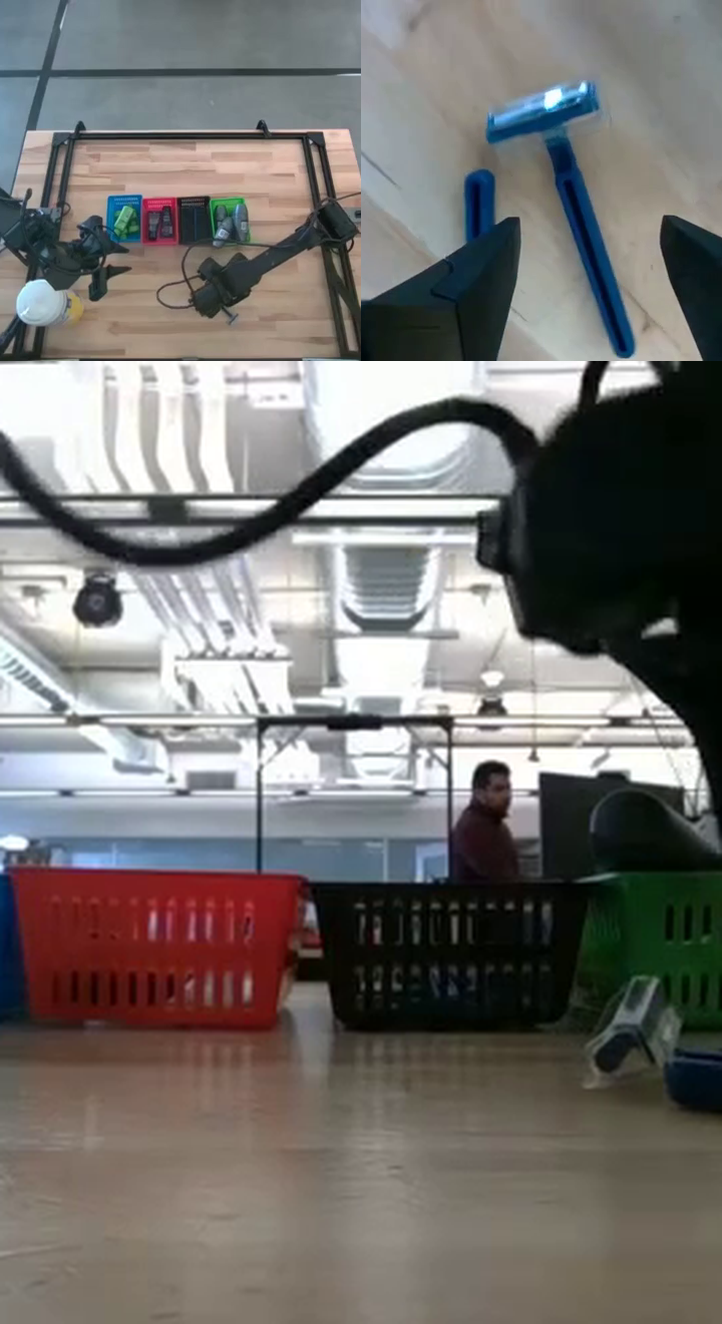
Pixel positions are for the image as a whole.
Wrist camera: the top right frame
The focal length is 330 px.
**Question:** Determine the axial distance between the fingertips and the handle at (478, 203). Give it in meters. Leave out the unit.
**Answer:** 0.017

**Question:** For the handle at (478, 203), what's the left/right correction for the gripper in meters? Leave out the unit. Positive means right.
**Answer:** -0.044

